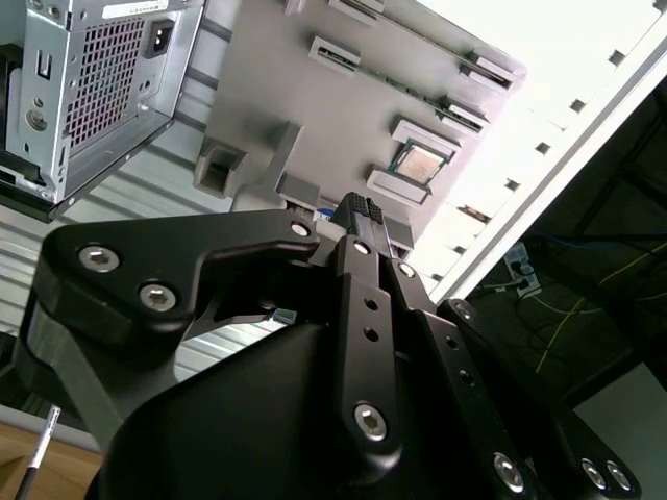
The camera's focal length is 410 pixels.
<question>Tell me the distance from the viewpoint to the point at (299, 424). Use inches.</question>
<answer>It's roughly 2.7 in from the lens.</answer>
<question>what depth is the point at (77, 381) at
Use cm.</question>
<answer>Estimated at 7.0 cm.</answer>
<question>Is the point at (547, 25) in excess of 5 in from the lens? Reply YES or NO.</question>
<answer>YES</answer>
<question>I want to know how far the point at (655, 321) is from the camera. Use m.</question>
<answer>It's roughly 1.458 m from the lens.</answer>
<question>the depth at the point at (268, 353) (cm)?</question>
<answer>Roughly 7.8 cm from the viewpoint.</answer>
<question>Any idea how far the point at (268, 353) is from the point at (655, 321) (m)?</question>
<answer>My estimate is 1.823 m.</answer>
